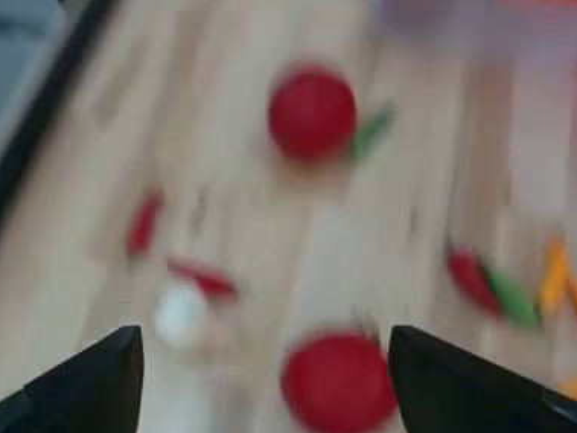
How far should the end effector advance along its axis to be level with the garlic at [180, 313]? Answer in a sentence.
The axial distance from the jaws to the garlic at [180, 313] is 21.3cm.
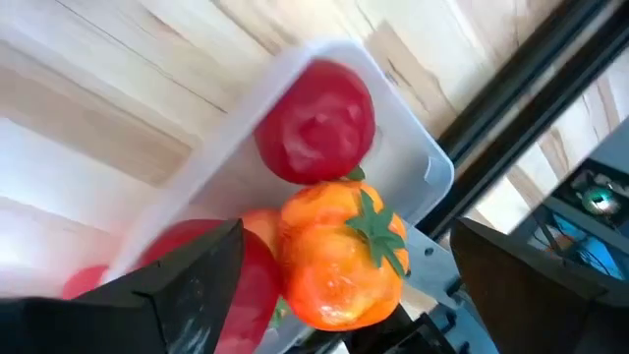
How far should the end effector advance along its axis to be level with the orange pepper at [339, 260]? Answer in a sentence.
The axial distance from the jaws to the orange pepper at [339, 260] is 2.3cm.
